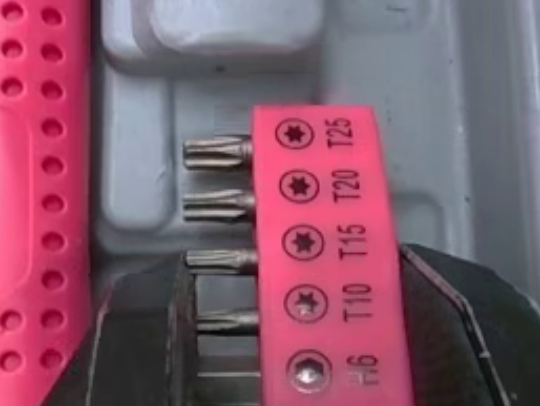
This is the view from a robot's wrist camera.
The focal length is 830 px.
Of the two, the spot at (412, 247) and the spot at (471, 28), the farther is the spot at (471, 28).
Comparing the spot at (322, 352) and the spot at (99, 293), the more distant object is the spot at (99, 293).
The depth of the spot at (152, 221) is 11 cm.
From the spot at (152, 221) to the spot at (471, 28) it is 5 cm.
